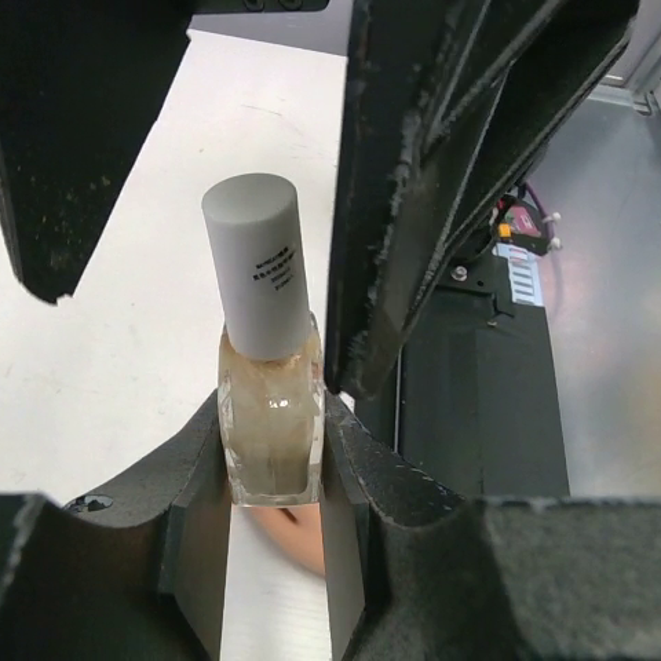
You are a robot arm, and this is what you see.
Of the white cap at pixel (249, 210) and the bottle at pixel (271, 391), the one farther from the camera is the bottle.
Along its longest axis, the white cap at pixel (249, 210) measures 4 centimeters.
